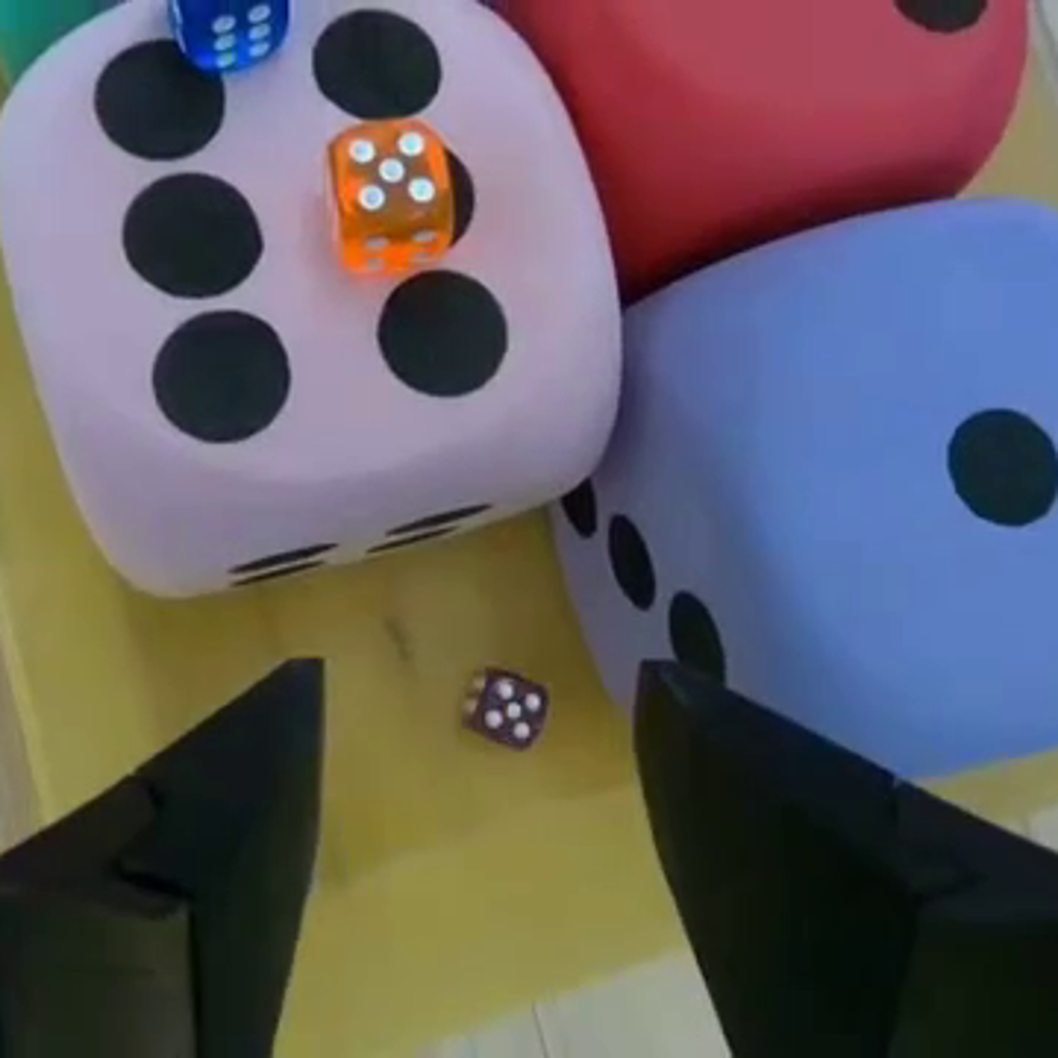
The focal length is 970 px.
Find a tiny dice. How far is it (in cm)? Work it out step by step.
Pixel: (504, 706)
Edges: (467, 695), (545, 721)
Apparent size = √((545 - 467)² + (721 - 695)²) = 82 px
Physical size ≈ 1.7 cm
Depth = focal length × physical size / apparent size = 970 × 1.7 / 82 = 20.1 cm
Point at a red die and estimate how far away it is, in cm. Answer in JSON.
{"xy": [780, 116], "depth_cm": 13.7}
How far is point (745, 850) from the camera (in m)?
0.079
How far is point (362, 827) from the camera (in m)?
0.194
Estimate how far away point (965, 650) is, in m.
0.129
